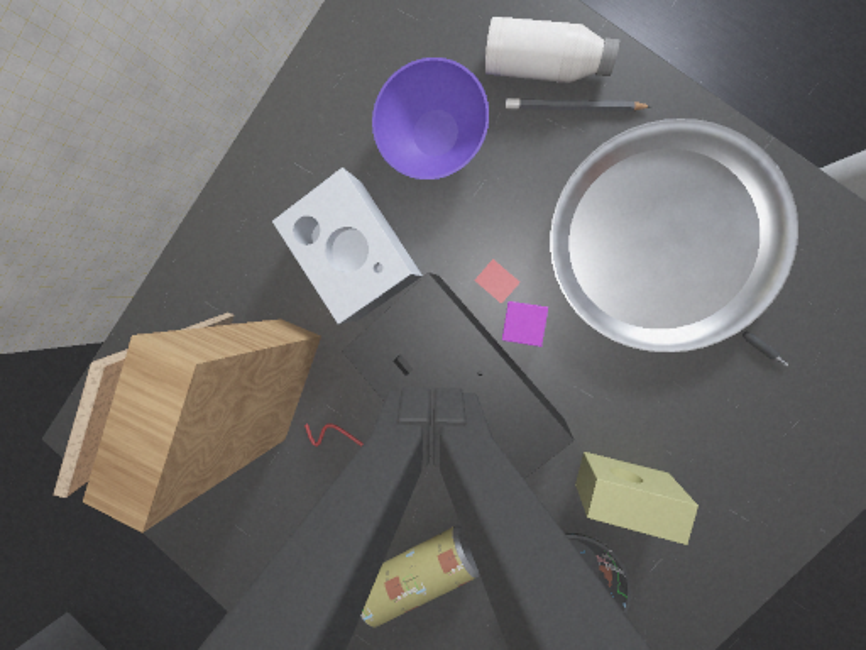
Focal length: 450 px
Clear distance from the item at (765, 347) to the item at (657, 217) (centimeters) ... 1.8
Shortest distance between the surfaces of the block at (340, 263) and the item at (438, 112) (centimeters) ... 3.7
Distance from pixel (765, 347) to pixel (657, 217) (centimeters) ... 16.0
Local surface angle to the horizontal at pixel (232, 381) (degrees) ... 90
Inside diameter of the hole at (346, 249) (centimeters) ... 4.5
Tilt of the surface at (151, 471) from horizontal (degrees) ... 2
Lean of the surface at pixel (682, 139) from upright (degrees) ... 59
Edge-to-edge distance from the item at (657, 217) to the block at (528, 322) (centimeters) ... 2.0
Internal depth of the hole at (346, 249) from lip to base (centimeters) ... 1.7
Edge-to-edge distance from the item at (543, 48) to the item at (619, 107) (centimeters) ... 1.5
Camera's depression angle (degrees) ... 80
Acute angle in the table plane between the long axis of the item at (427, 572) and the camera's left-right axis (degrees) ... 32
